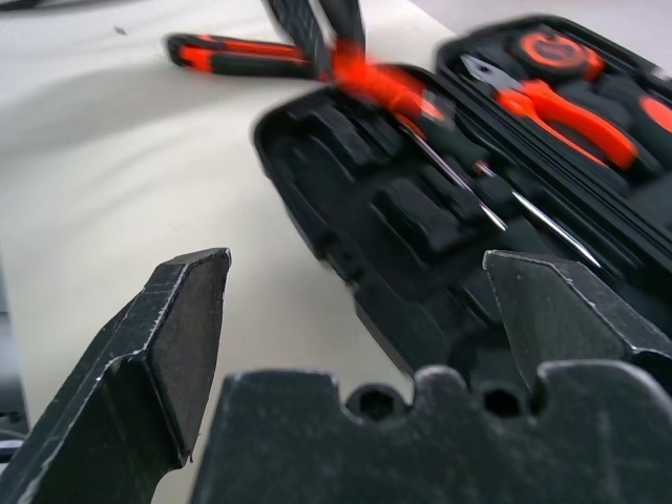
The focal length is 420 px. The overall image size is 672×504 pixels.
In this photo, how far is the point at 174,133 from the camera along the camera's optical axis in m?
0.29

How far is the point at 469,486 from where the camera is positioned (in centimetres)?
4.2

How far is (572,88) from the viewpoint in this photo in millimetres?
292

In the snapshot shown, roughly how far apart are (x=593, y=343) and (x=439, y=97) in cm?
25.1

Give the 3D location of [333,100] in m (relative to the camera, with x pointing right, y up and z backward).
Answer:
(0.001, 0.103, -0.282)

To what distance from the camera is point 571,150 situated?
0.819 ft

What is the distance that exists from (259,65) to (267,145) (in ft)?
0.35

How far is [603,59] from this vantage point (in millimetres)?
312

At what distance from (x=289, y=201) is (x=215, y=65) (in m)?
0.17

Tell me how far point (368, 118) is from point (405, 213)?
8.6 cm

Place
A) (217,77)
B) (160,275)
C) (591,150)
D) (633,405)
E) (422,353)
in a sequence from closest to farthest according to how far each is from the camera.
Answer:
(633,405) < (160,275) < (422,353) < (591,150) < (217,77)

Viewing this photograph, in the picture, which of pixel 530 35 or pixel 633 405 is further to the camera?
pixel 530 35

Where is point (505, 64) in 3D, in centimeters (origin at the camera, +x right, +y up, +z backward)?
(13.0, 14.0, -30.8)

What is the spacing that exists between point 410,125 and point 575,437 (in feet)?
0.84

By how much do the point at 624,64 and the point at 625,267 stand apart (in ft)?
0.60

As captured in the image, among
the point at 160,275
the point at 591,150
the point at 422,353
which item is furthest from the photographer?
the point at 591,150

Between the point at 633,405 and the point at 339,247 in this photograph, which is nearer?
the point at 633,405

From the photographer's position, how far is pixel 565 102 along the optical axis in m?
0.28

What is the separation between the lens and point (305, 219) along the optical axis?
0.725 feet

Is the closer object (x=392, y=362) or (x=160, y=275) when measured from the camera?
(x=160, y=275)

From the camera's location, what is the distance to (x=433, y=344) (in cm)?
18.8

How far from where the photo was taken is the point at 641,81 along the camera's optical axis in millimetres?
295

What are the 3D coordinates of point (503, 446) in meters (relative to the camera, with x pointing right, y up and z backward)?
(0.018, -0.020, -0.043)
